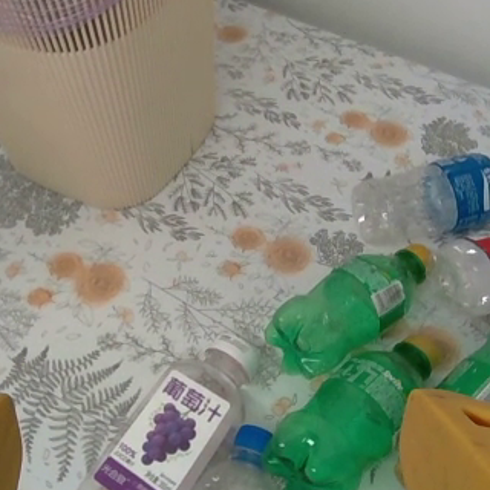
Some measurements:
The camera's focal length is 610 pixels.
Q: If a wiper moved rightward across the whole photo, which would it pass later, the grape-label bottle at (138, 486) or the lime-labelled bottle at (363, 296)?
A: The lime-labelled bottle.
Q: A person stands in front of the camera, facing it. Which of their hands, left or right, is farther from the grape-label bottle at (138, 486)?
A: Left.
